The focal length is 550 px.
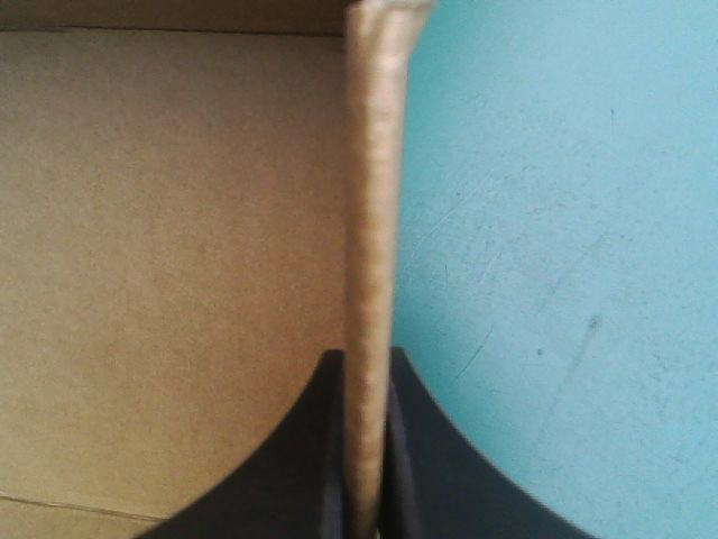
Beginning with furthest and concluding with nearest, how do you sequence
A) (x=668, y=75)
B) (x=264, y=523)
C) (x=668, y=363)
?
(x=668, y=75) > (x=668, y=363) > (x=264, y=523)

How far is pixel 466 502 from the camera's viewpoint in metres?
0.067

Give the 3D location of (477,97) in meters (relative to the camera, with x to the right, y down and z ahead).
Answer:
(0.086, -0.105, 0.401)

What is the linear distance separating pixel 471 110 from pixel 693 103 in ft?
0.473

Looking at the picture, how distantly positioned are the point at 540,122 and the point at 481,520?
0.363 meters

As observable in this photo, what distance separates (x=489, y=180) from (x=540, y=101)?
0.067m

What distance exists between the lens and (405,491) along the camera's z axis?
0.238ft

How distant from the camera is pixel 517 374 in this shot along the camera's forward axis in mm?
348

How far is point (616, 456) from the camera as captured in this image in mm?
327

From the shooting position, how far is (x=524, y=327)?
355 millimetres

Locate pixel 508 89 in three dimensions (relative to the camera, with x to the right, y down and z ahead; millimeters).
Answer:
(108, -110, 398)

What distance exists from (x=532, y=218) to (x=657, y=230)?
7.7cm

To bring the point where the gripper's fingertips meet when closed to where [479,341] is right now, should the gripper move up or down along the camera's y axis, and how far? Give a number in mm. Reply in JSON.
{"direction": "down", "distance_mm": 31}

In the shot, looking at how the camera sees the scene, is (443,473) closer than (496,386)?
Yes

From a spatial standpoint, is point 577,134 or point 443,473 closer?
point 443,473

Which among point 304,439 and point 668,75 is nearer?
point 304,439

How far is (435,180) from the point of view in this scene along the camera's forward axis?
1.282 feet

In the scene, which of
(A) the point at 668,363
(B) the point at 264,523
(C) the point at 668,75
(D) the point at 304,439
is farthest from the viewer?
(C) the point at 668,75

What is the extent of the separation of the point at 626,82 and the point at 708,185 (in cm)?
8.8

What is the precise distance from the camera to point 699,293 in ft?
1.125

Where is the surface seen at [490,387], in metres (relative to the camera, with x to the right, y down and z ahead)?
(0.083, 0.090, 0.349)

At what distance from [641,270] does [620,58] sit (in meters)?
0.149

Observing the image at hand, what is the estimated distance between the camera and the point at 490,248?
37.2 cm

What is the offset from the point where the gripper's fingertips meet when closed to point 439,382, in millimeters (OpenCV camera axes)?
(51, 57, 233)

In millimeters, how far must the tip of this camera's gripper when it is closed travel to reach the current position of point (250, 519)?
62

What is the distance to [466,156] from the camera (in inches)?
15.41

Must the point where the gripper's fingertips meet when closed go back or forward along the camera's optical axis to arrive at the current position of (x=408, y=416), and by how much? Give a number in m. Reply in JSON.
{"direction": "back", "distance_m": 0.032}
